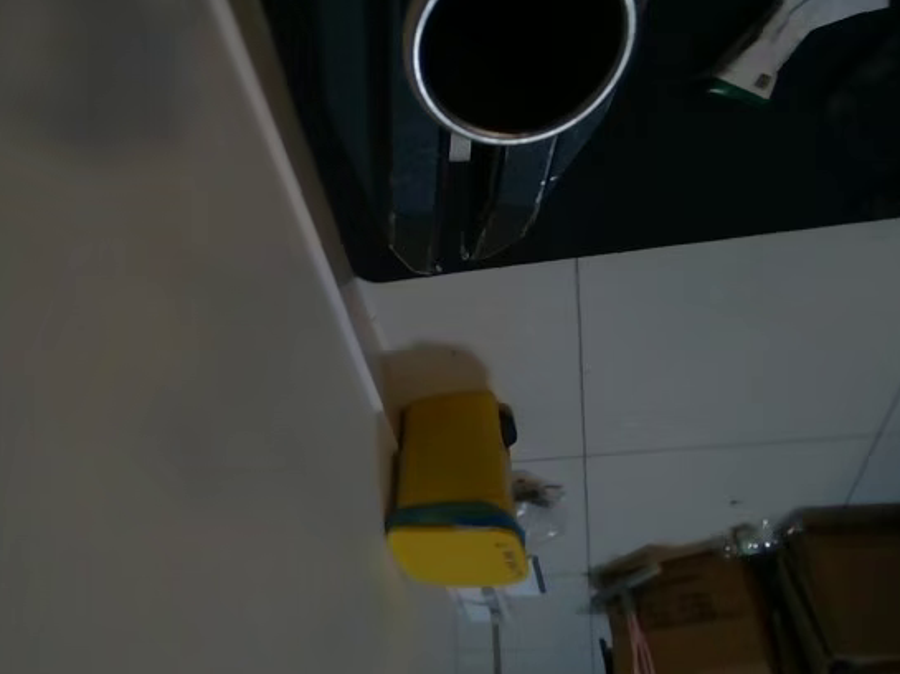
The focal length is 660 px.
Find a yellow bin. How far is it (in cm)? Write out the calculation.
Location: (453, 534)
Opposite edges: (397, 499), (508, 485)
Apparent span = √((508 - 397)² + (499 - 485)²) = 112 px
Real span ≈ 17.7 cm
Depth = focal length × real span / apparent span = 660 × 17.7 / 112 = 104.3 cm
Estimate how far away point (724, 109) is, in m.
0.767
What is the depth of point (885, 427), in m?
1.153
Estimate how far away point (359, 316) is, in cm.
99.5
